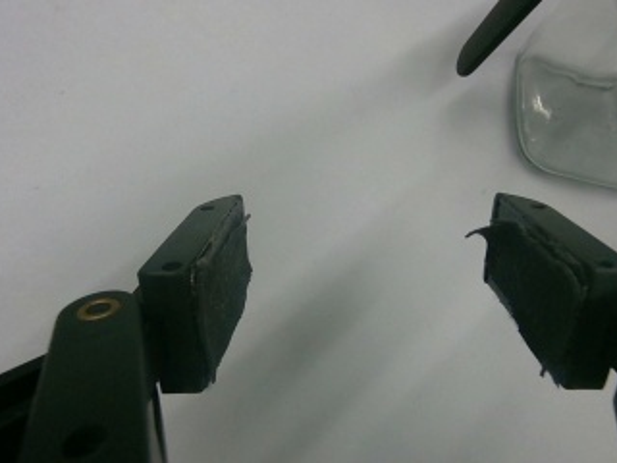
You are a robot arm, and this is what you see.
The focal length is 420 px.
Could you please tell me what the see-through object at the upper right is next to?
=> A dark, round-tipped stick-like object
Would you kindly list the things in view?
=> Gripper jaws, clear object, dark stick-like object, pale surface
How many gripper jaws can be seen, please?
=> Two
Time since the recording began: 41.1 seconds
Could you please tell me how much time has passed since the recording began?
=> 41.1 seconds have passed since the recording began.
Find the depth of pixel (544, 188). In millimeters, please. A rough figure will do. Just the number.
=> 180
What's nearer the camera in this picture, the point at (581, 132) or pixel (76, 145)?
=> pixel (76, 145)
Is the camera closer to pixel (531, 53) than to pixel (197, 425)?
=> no
